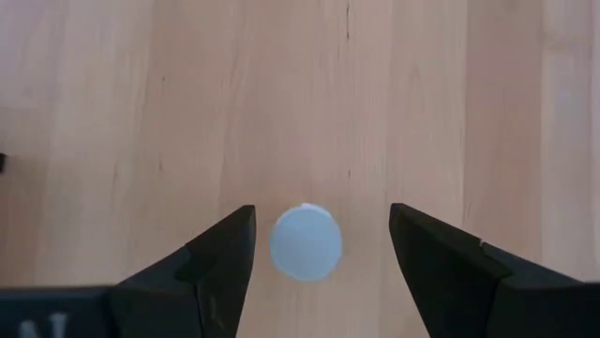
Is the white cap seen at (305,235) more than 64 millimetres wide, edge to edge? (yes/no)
no

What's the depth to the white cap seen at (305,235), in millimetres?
111

